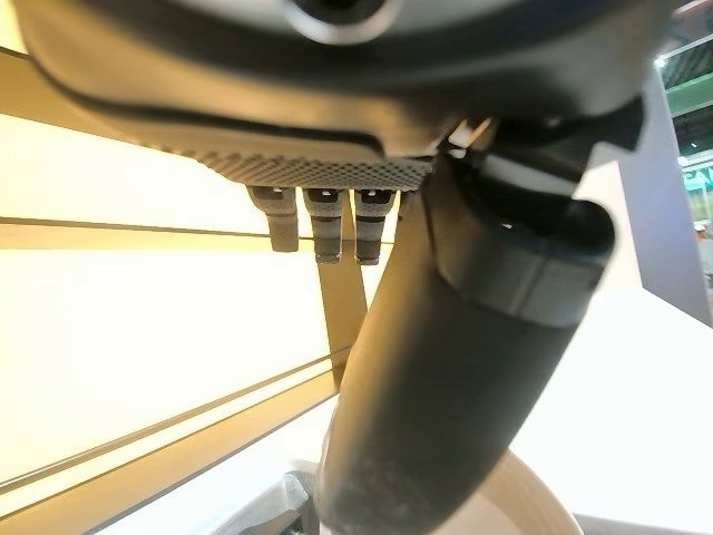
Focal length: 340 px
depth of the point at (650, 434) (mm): 332
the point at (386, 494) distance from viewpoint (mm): 84
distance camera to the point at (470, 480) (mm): 79
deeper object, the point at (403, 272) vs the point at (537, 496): point at (537, 496)
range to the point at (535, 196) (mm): 60
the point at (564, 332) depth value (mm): 65
